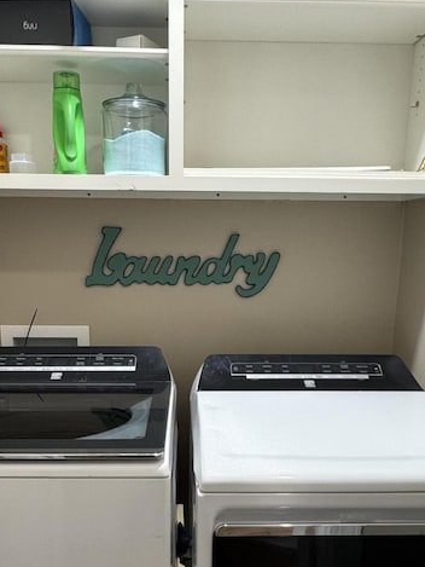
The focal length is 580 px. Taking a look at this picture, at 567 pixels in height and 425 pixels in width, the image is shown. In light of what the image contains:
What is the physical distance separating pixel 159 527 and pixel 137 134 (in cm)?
100

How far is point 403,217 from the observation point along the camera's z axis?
2.01m

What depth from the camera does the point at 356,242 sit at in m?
2.00

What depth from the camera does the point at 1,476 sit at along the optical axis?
1121mm

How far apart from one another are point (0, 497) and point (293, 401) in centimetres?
82

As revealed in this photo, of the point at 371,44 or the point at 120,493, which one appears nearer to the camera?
the point at 120,493

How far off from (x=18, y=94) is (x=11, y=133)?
114 mm

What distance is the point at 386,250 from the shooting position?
2012 mm

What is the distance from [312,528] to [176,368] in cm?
96

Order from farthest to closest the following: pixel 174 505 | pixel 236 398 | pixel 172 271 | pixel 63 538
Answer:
pixel 172 271
pixel 236 398
pixel 174 505
pixel 63 538

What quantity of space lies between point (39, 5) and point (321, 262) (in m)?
1.10

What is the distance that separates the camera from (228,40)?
1.88m

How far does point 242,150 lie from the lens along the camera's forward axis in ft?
6.32

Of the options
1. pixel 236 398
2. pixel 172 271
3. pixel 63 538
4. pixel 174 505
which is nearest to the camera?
pixel 63 538

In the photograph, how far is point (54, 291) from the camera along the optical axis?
1.95 m

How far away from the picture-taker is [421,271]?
6.01 feet

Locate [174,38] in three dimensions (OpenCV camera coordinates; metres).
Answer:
(-0.10, -0.60, 1.57)

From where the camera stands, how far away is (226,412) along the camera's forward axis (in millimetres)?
1489

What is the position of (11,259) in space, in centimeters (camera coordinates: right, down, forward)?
(-67, -7, 193)

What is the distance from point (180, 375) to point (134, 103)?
2.87ft

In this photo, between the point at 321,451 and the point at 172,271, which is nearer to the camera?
the point at 321,451

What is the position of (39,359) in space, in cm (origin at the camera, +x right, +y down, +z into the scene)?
(-52, 23, 172)
